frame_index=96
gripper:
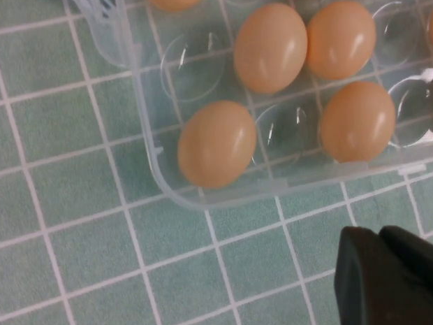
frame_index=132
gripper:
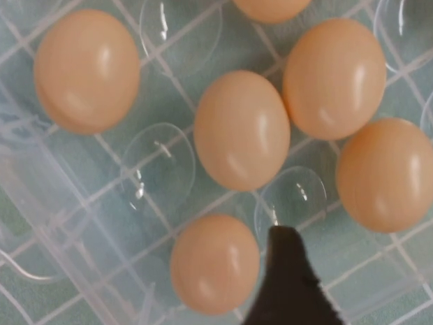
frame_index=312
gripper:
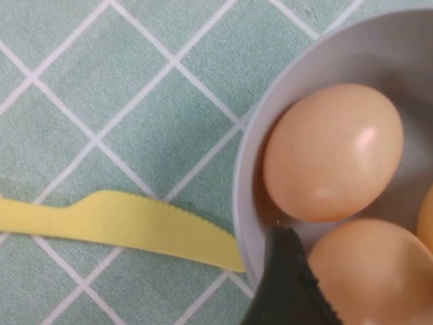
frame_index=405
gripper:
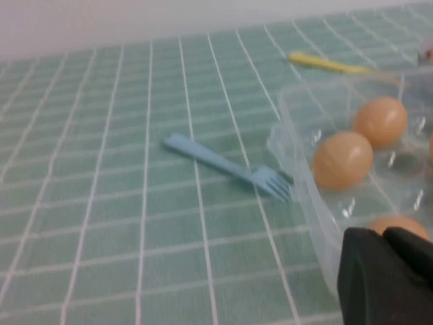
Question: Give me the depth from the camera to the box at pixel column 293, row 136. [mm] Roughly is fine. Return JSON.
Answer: {"result_mm": 308}

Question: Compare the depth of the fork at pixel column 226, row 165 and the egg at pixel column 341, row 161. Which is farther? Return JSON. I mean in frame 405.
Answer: {"result": "fork"}

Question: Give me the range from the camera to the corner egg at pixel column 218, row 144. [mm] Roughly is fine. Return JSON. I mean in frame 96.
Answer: {"result_mm": 238}

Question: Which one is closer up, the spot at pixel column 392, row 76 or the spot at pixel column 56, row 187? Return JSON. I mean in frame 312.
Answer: {"result": "spot at pixel column 392, row 76"}

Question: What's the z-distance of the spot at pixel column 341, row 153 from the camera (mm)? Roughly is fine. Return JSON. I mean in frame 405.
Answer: {"result_mm": 327}

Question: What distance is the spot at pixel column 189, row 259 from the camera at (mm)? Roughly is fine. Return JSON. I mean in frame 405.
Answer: {"result_mm": 308}

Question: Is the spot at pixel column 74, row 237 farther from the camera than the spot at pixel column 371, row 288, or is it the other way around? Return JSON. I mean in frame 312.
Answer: {"result": "spot at pixel column 74, row 237"}

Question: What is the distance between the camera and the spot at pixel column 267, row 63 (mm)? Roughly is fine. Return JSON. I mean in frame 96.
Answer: {"result_mm": 246}

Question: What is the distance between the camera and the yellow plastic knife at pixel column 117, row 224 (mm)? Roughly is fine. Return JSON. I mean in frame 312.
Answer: {"result_mm": 181}

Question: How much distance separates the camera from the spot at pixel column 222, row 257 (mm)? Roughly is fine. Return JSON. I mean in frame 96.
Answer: {"result_mm": 274}

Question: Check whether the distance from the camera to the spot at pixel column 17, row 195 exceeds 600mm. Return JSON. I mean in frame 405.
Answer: {"result": false}

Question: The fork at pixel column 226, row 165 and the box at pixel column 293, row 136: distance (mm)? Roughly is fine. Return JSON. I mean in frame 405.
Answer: {"result_mm": 102}

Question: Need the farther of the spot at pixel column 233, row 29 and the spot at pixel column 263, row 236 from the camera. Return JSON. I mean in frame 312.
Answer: {"result": "spot at pixel column 233, row 29"}

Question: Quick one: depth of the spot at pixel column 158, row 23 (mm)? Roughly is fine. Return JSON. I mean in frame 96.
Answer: {"result_mm": 279}

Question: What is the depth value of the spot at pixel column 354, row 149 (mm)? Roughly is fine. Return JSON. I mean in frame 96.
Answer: {"result_mm": 254}

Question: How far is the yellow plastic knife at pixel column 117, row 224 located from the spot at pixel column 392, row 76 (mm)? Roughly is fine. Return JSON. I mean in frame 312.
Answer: {"result_mm": 125}

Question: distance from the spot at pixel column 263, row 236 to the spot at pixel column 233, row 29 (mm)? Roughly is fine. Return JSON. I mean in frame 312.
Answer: {"result_mm": 94}

